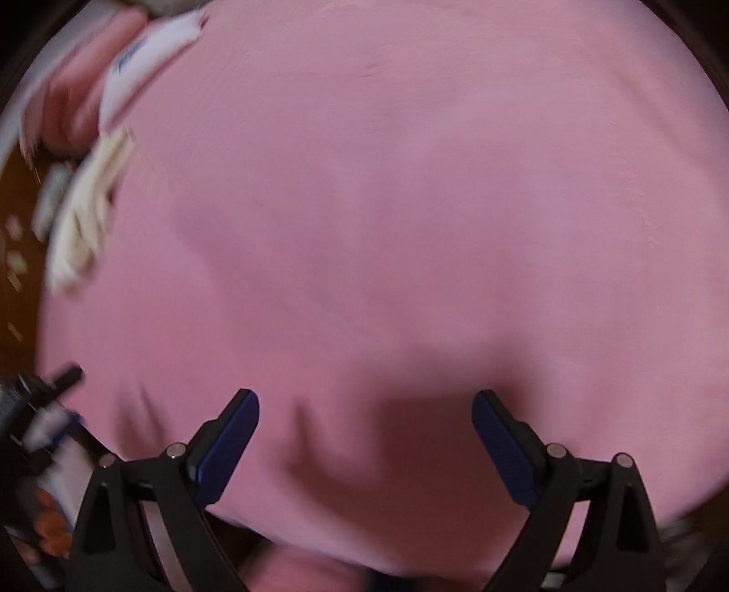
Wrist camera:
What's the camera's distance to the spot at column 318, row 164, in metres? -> About 0.142 metres.
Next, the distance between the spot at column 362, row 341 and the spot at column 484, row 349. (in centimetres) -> About 5.9 centimetres.
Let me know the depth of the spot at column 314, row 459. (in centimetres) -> About 14.6 centimetres.
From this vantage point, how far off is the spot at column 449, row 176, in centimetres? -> About 12.2 centimetres.
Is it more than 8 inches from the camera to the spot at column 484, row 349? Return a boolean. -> False
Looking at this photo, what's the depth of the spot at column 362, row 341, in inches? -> About 5.4 inches.
